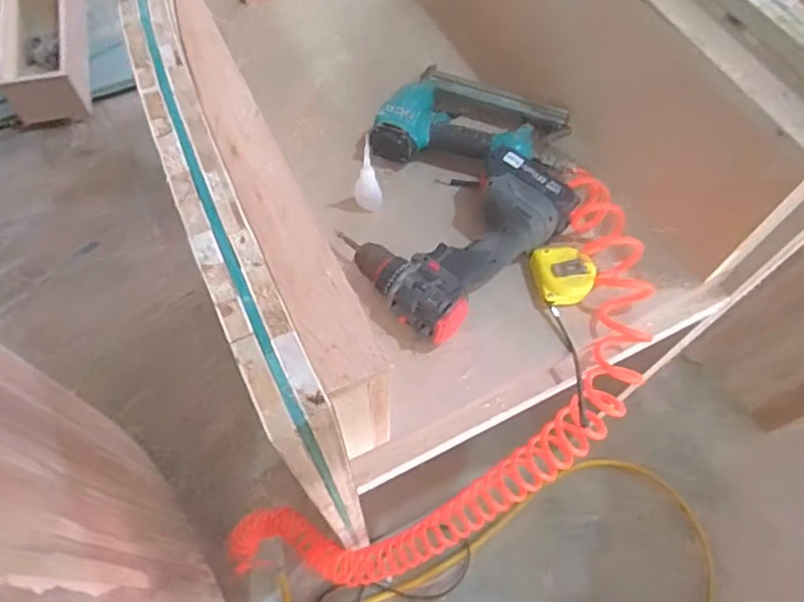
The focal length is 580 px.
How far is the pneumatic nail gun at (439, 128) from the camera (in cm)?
73.4
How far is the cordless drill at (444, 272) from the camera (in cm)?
63.2
